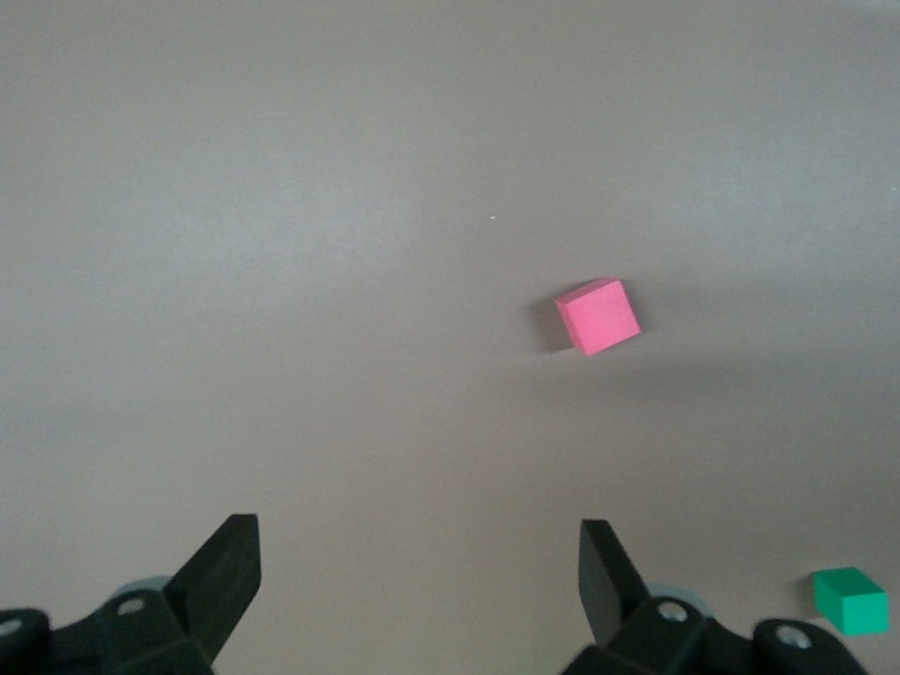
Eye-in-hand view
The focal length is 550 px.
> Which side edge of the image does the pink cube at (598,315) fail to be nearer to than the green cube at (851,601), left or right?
Right.
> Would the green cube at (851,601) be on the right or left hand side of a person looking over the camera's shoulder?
Right.
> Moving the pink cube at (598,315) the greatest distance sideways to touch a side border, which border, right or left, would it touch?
Left.
